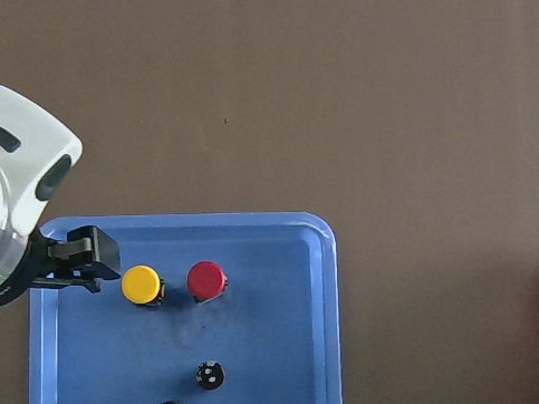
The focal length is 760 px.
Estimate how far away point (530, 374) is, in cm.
84.5
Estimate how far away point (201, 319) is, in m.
0.85
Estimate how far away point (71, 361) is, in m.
0.85
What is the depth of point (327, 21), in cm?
88.8
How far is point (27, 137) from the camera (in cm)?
43.6
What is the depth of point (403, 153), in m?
0.88
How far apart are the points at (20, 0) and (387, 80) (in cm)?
43.6
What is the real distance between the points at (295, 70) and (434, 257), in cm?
26.7
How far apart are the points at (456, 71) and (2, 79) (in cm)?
52.5
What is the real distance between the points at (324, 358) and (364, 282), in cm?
9.9
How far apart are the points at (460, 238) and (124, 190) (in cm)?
38.4
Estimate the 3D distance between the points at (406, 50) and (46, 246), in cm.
56.4
